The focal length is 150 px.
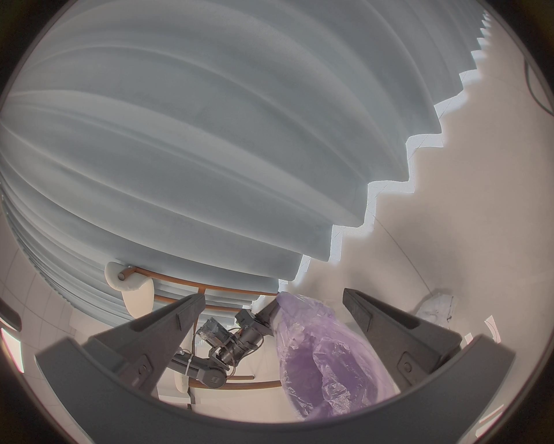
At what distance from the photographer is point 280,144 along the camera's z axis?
287mm

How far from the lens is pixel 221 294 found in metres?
0.749

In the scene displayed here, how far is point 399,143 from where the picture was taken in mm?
315

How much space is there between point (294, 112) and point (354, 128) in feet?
0.451

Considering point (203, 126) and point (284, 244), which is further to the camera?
point (284, 244)

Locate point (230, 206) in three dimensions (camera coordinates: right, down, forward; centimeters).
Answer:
(-11.5, -3.8, 36.3)

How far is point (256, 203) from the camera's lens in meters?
0.400

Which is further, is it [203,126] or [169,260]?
[169,260]

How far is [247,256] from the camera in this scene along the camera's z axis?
53.6 centimetres

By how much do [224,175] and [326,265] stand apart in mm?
479

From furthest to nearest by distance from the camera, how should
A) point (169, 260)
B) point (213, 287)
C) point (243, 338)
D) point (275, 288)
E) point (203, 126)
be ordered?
point (275, 288) → point (213, 287) → point (169, 260) → point (243, 338) → point (203, 126)

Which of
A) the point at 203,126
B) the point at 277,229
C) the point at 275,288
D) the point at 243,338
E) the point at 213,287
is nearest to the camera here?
the point at 203,126

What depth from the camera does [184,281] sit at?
521 mm

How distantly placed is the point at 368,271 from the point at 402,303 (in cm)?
14.2

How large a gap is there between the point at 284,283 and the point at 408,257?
0.565 meters

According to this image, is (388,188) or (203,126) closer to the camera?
(203,126)

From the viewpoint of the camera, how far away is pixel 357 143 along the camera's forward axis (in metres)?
0.312

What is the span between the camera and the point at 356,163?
0.394 metres

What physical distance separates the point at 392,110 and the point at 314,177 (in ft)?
1.049

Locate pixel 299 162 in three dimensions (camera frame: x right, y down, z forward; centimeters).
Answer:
(5.1, -13.0, 31.0)

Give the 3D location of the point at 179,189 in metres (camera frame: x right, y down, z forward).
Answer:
(-0.225, -0.076, 0.306)

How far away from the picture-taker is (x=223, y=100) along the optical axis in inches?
9.00

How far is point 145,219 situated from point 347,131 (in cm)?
60.2
